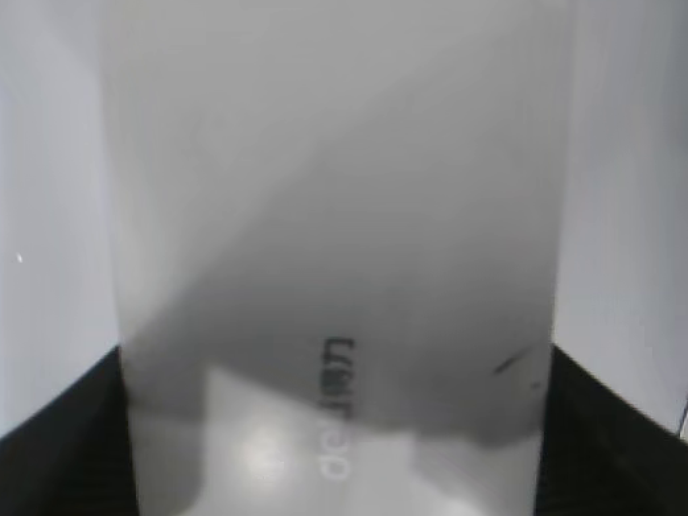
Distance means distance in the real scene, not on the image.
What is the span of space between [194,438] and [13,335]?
17.4cm

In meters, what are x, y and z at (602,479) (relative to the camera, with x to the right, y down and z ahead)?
(0.031, 0.027, 0.081)

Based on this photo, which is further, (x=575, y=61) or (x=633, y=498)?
(x=575, y=61)

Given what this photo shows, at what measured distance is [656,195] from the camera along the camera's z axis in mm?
208

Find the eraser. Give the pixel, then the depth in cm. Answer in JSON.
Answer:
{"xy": [337, 199], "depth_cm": 8.2}

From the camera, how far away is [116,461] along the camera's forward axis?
0.300 ft

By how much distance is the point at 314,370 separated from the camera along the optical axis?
8.9 centimetres

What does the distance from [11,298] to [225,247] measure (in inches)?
7.16

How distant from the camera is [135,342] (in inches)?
3.67

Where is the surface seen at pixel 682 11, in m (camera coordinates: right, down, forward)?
(0.100, -0.073, 0.191)

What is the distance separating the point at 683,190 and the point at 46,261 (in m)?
0.21

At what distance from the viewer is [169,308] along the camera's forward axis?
0.09m

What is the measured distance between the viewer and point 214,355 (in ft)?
0.30

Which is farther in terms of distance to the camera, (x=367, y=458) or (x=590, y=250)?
(x=590, y=250)

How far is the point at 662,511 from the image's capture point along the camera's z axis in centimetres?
6.9

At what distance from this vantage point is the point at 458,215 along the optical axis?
84 millimetres

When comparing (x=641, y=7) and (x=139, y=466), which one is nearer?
(x=139, y=466)

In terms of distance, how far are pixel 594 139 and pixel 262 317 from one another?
154mm
